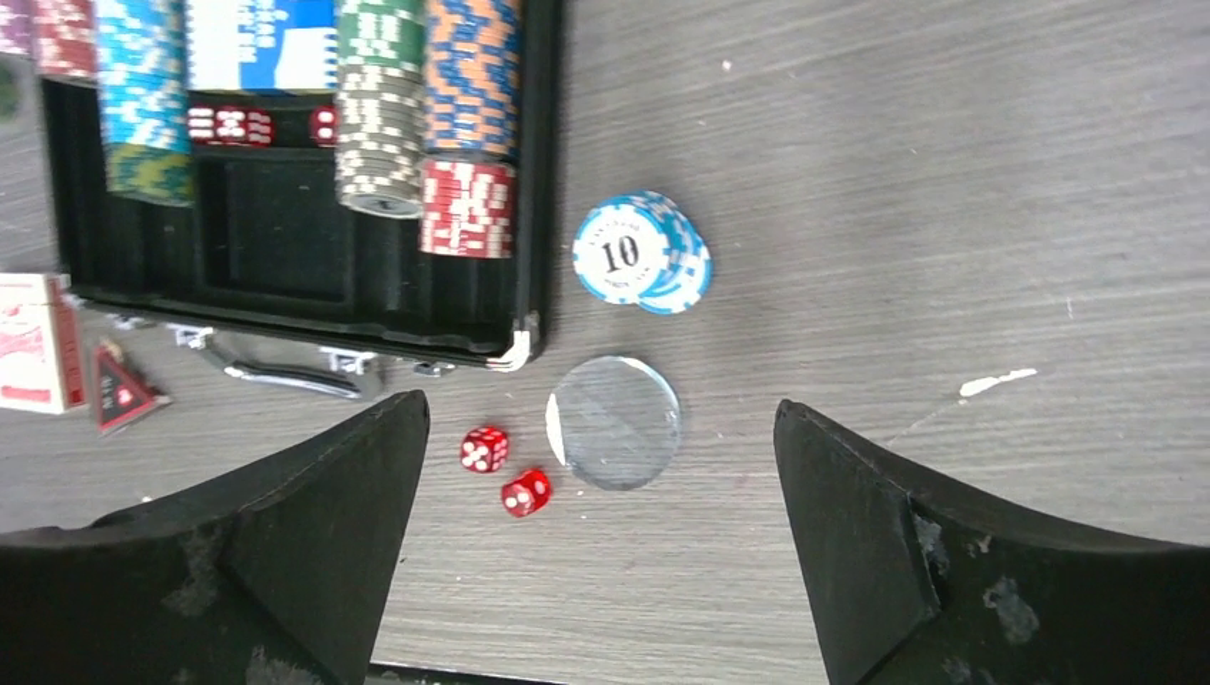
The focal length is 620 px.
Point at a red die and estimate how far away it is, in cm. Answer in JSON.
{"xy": [527, 493], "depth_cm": 29.5}
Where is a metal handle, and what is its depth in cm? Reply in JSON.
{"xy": [334, 386], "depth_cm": 33.4}
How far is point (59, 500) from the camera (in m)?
0.441
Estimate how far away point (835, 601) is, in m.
0.110
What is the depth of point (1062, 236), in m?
0.225
